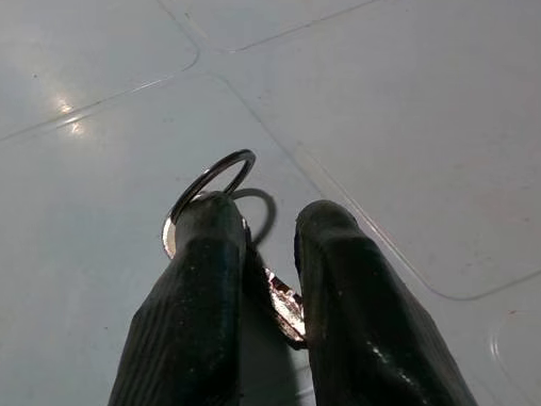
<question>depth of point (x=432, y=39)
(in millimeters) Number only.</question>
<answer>147</answer>
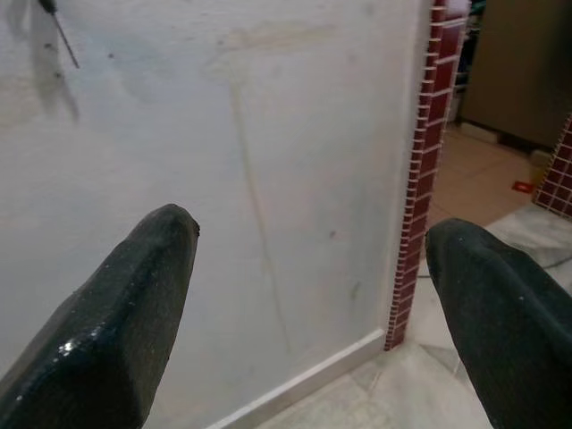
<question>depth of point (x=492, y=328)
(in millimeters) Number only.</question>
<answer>72</answer>
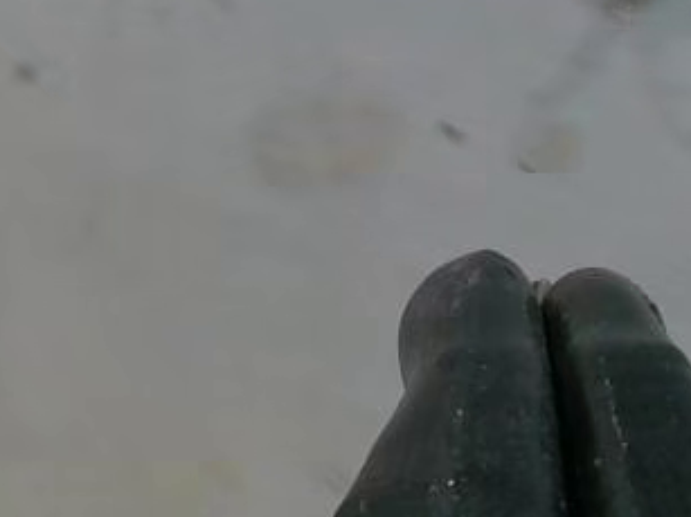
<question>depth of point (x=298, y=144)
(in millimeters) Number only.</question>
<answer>410</answer>
